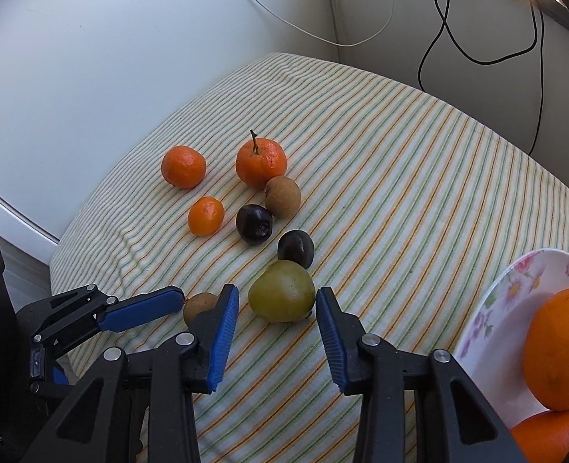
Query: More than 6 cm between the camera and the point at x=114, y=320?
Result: Yes
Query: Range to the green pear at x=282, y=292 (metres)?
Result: Roughly 0.114 m
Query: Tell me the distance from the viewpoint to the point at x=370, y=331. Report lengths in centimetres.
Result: Roughly 11.9 cm
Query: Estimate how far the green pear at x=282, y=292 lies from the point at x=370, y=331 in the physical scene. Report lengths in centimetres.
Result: Roughly 5.4 cm
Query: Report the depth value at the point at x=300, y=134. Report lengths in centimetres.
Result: Roughly 19.9 cm
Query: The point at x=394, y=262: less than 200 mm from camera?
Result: Yes
